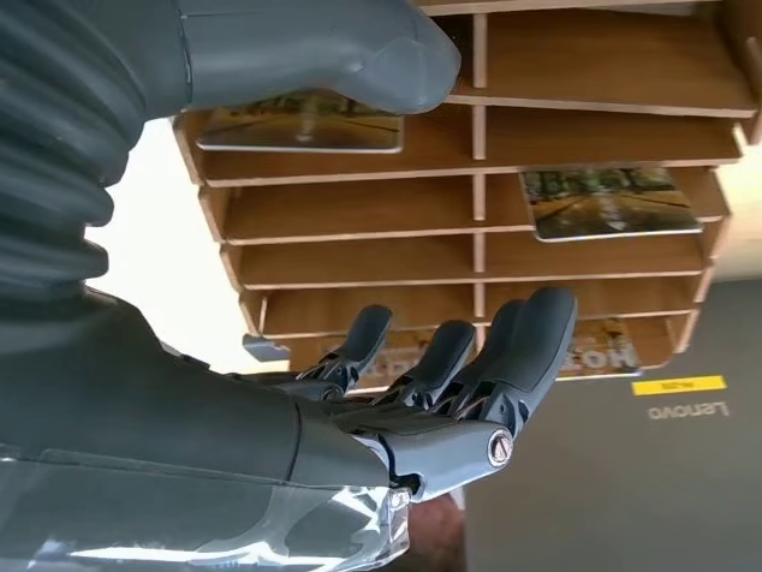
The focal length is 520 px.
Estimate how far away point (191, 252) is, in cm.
37.1
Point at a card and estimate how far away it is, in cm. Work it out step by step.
Pixel: (613, 203)
Opposite edges: (529, 207), (688, 198)
Span in pixels = sqrt((688 - 529)^2 + (207 - 198)^2) = 159 px
True span: about 5.5 cm
Depth = focal length * true span / span in pixels = 520 * 5.5 / 159 = 18.0 cm
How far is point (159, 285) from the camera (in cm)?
40.7
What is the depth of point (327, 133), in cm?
14.5
